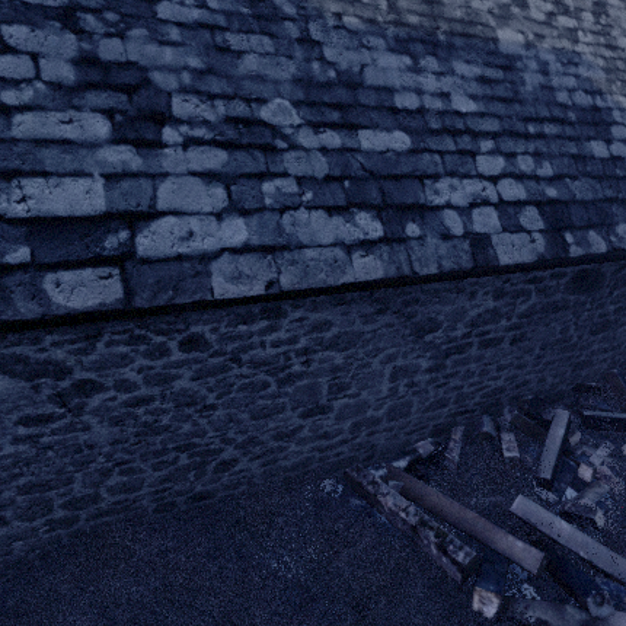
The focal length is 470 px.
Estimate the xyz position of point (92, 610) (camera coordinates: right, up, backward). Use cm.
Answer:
(-171, -236, -400)

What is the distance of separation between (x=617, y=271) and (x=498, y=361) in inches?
74.4

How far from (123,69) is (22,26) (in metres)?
0.66

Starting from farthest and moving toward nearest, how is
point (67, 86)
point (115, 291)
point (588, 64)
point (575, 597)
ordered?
point (588, 64) > point (575, 597) > point (67, 86) > point (115, 291)

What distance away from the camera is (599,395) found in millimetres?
6622

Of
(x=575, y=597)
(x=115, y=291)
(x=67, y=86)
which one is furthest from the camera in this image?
(x=575, y=597)

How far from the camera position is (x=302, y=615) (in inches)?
158

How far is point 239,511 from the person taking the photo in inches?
192

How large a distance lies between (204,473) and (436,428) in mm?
2794

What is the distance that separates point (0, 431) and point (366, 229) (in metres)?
3.15

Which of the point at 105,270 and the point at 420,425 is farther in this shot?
the point at 420,425

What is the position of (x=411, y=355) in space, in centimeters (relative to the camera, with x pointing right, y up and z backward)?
(106, -45, -486)

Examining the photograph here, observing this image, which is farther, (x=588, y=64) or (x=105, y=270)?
(x=588, y=64)

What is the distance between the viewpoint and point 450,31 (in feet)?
16.1

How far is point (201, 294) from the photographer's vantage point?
3435 mm

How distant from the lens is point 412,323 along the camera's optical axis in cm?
461

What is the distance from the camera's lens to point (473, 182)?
4482mm

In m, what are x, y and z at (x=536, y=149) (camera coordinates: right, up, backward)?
(2.49, 1.83, -4.87)

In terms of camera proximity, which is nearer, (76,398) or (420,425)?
(76,398)

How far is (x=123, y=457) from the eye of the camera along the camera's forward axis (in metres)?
4.27

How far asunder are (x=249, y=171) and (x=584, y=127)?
13.7 feet

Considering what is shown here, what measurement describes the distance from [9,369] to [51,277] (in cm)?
78

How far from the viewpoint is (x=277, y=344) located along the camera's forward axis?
416 cm
